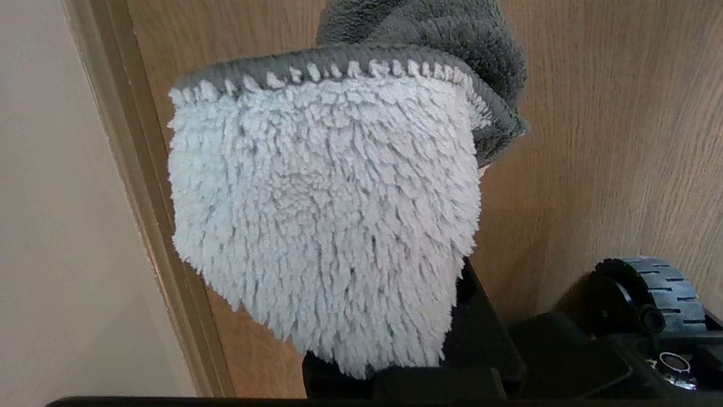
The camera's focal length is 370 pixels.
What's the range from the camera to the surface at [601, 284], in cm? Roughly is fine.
Roughly 46 centimeters from the viewpoint.
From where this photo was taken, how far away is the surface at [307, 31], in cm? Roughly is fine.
The surface at [307, 31] sits about 40 centimeters away.
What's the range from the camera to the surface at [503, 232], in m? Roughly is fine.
Somewhere near 0.49 meters.
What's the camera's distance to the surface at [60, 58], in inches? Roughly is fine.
Roughly 15 inches from the viewpoint.
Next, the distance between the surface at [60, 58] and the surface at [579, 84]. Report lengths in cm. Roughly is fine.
It comes to 57 centimeters.
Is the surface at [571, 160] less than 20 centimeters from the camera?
no
